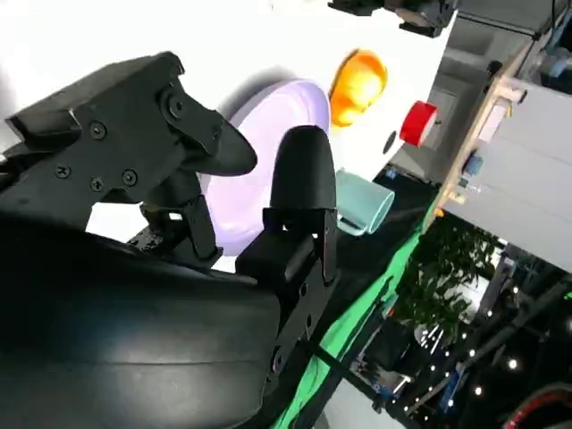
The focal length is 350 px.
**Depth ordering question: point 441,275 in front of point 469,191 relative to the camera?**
No

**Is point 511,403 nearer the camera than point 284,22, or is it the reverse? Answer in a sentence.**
Of the two, point 511,403 and point 284,22, the one nearest the camera is point 284,22.

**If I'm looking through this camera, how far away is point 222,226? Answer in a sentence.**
From the lens, point 222,226 is about 0.36 metres away.

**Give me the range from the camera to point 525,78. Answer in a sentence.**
From the lens, point 525,78 is about 2.19 metres away.

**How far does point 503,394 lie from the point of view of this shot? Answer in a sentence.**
The camera is separated from point 503,394 by 4.75 metres.

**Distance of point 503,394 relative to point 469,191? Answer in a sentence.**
The vector from point 469,191 to point 503,394 has a length of 3.85 metres.

